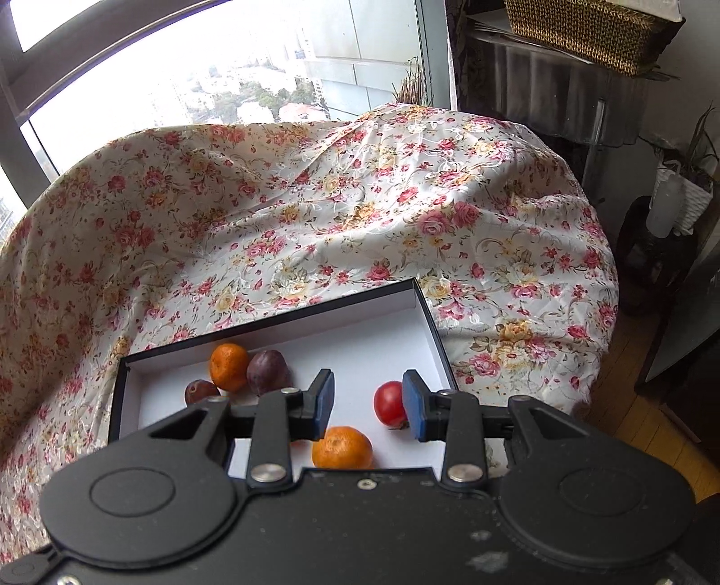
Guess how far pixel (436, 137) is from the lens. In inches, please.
Maybe 16.3 in.
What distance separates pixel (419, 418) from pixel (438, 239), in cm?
24.4 cm
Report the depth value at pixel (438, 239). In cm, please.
The camera is 31.6 cm from pixel (438, 239).
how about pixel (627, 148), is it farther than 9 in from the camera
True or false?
True
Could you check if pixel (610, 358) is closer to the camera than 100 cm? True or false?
True
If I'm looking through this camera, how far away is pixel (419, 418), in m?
It's 0.095 m away.
